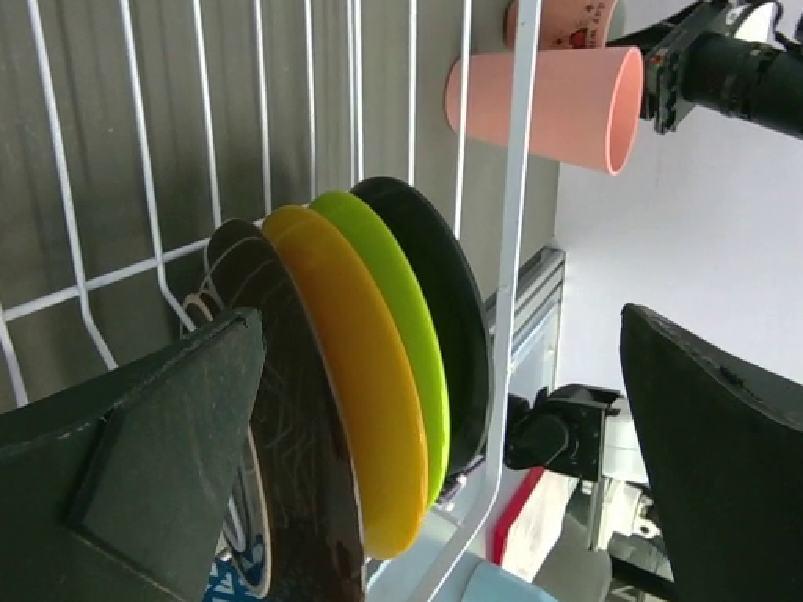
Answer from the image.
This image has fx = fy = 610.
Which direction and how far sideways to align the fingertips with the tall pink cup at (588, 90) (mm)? Right 96 mm.
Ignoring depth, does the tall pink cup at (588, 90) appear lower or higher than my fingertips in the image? Higher.
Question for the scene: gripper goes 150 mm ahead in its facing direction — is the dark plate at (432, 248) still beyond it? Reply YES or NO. NO.
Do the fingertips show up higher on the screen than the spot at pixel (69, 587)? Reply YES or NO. YES.
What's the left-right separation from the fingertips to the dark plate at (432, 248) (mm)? Left 3 mm.
